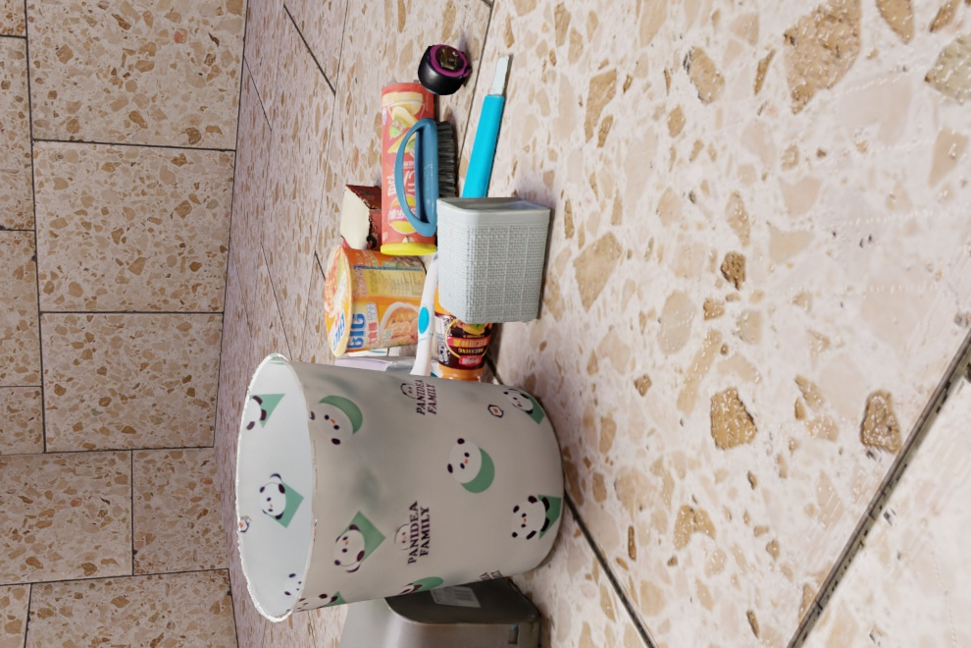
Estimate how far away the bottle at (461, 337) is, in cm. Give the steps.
Edge pixels: (438, 292), (437, 370)
Physical size across the view ≈ 8.4 cm
Size in the image = √((438 - 437)² + (370 - 292)²) = 78 px
Focal length ≈ 900 px
Distance = focal length · physical size / size in the image = 900 · 8.4 / 78 = 96.9 cm
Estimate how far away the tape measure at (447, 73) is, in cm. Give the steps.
Edge pixels: (417, 69), (471, 69)
Physical size across the view ≈ 6.3 cm
Size in the image = 471 - 417 = 54 px
Distance = focal length · physical size / size in the image = 900 · 6.3 / 54 = 105.0 cm
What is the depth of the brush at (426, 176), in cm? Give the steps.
Edge pixels: (427, 117), (427, 237)
Physical size across the view ≈ 14.4 cm
Size in the image = 237 - 117 = 120 px
Distance = focal length · physical size / size in the image = 900 · 14.4 / 120 = 108.0 cm
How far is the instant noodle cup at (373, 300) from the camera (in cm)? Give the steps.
Edge pixels: (343, 242), (342, 355)
Physical size across the view ≈ 15.1 cm
Size in the image = √((343 - 342)² + (355 - 242)²) = 113 px
Distance = focal length · physical size / size in the image = 900 · 15.1 / 113 = 120.3 cm
